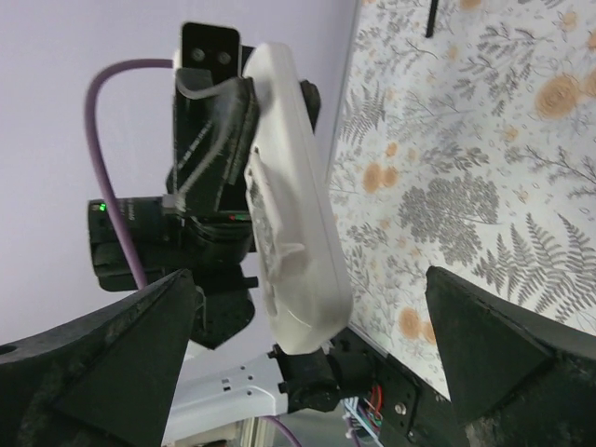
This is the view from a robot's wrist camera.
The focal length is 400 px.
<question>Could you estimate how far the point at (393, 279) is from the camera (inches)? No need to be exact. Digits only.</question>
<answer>22</answer>
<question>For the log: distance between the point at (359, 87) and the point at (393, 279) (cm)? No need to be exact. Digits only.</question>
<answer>32</answer>
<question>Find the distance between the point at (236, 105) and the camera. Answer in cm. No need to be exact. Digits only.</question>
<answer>16</answer>
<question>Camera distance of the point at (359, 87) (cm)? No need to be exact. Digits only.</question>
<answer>65</answer>
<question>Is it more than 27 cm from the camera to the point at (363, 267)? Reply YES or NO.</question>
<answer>YES</answer>
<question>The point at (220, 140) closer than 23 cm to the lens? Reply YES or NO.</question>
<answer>YES</answer>
